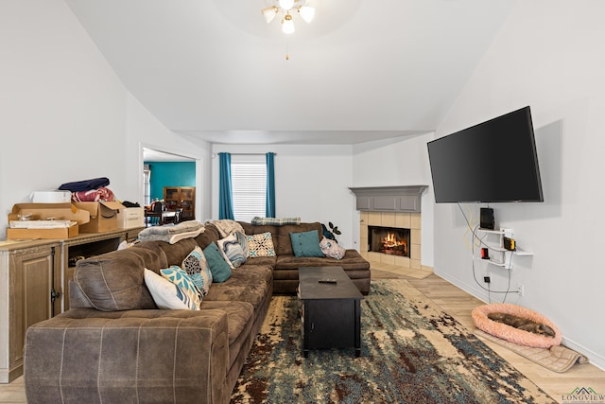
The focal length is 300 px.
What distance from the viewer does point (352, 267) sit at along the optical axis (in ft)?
12.4

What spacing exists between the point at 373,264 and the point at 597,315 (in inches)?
135

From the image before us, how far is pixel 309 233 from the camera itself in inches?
171

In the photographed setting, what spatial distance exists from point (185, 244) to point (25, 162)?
1490 mm

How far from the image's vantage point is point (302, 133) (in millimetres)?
4922

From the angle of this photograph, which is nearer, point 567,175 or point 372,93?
point 567,175

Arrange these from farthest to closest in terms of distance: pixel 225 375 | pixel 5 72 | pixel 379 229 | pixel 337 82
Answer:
1. pixel 379 229
2. pixel 337 82
3. pixel 5 72
4. pixel 225 375

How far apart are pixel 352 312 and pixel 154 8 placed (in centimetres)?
343

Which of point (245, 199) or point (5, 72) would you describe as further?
point (245, 199)

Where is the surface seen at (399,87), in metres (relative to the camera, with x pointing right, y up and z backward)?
(1.26, 1.49, -3.91)

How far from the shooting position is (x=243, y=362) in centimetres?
210

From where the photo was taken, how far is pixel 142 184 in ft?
13.7

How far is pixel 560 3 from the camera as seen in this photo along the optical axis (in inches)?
101

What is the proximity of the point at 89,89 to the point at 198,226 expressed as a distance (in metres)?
1.92

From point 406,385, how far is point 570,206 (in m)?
1.99

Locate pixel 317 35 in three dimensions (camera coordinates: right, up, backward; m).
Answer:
(0.16, 1.82, -3.29)

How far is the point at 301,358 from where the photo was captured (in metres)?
2.29

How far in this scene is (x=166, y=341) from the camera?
1.43m

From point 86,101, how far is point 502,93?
4.47 meters

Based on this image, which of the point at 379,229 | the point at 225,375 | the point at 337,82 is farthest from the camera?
the point at 379,229

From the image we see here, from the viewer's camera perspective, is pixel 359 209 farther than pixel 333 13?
Yes

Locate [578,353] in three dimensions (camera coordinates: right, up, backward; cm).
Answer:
(213, -117, -232)

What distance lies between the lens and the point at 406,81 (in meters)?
3.84
